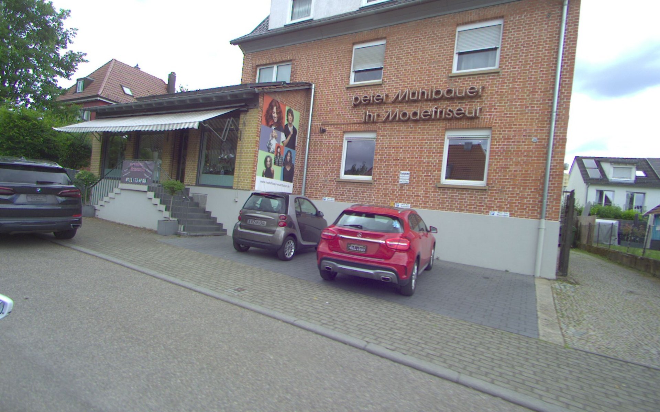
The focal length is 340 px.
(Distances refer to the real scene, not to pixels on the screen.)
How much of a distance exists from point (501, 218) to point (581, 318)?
13.2 feet

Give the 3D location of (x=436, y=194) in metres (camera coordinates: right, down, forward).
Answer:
(3.21, -0.62, 10.39)

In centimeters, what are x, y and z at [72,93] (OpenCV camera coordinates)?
(-2310, -1048, 3026)

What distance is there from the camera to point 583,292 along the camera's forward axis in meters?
7.81

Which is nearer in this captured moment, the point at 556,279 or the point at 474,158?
the point at 556,279

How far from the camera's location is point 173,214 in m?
10.4

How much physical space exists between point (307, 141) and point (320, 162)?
865 millimetres

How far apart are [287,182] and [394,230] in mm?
7262

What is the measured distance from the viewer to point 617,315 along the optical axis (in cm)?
631

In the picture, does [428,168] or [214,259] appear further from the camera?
[428,168]

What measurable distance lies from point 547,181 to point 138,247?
10.3 metres

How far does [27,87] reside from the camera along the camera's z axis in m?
21.2

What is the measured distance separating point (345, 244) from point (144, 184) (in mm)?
8412

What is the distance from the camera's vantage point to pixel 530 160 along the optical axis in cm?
918

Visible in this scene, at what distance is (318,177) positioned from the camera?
1253 centimetres

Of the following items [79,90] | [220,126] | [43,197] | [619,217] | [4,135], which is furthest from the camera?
[79,90]

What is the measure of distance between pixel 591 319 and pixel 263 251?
7.06 meters

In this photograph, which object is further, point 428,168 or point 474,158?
point 474,158

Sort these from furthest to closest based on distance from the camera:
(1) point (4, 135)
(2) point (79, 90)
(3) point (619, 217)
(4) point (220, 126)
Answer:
(2) point (79, 90) → (3) point (619, 217) → (1) point (4, 135) → (4) point (220, 126)

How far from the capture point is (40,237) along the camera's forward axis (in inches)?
320

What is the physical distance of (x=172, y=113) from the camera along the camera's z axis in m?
12.9

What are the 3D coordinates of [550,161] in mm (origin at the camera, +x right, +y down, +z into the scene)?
(5698, -1360, 8838)

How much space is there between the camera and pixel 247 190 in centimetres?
1082
